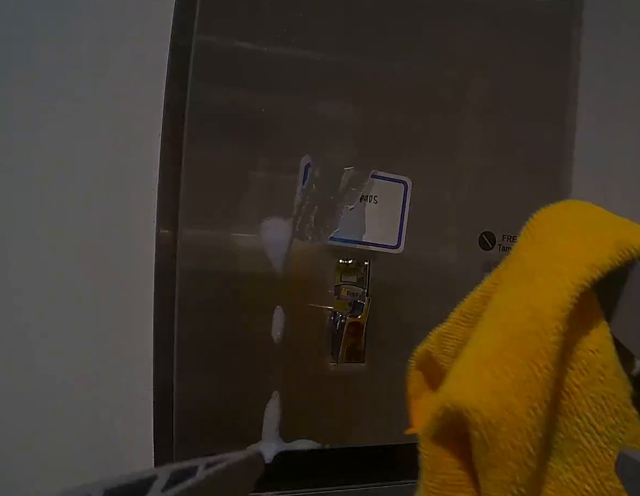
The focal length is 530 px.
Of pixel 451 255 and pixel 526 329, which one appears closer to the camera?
pixel 526 329

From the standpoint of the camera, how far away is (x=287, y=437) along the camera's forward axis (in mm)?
397

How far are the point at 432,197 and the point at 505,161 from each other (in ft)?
0.242

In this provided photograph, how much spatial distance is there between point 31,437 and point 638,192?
2.025ft

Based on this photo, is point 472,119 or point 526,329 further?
point 472,119

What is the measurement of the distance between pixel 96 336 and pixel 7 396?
8.4 cm

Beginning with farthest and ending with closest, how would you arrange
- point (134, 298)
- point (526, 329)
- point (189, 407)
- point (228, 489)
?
1. point (134, 298)
2. point (189, 407)
3. point (526, 329)
4. point (228, 489)

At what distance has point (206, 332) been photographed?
0.388m

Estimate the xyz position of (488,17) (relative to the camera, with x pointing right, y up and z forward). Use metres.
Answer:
(0.134, 0.194, 0.428)

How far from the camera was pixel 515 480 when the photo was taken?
0.455 ft

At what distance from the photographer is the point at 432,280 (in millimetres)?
419

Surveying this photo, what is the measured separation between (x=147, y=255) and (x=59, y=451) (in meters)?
0.168

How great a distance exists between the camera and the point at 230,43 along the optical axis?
391 mm

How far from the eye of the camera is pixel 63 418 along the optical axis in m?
0.413

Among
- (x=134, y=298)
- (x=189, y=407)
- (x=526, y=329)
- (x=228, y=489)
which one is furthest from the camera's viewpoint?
(x=134, y=298)

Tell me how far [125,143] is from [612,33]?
484 millimetres

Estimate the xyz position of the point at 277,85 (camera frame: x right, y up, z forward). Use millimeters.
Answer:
(-32, 117, 397)

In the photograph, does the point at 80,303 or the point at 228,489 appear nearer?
the point at 228,489

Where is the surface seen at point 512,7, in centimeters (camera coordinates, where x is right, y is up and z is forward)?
(15.6, 20.6, 43.2)

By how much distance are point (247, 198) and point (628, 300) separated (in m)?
0.284

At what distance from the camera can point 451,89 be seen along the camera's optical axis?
42.1cm

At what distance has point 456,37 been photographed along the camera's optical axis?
42.2 cm

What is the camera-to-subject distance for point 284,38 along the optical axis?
39.7 cm
